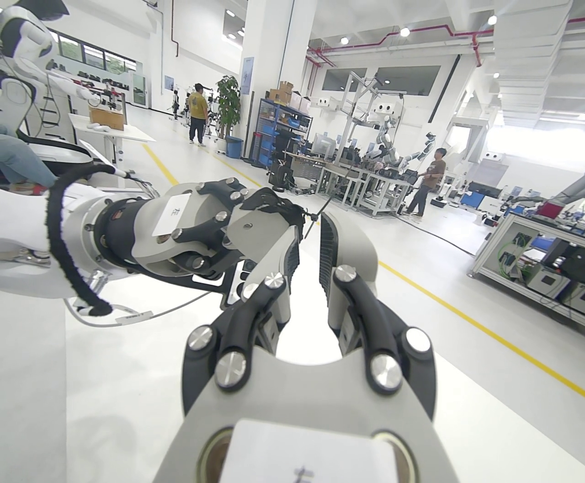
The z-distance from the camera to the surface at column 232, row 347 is 0.06m.
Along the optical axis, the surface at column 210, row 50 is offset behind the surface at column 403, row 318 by 4.11m.
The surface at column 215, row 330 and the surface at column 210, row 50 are 8.04m apart.
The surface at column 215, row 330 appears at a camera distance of 0.07m.
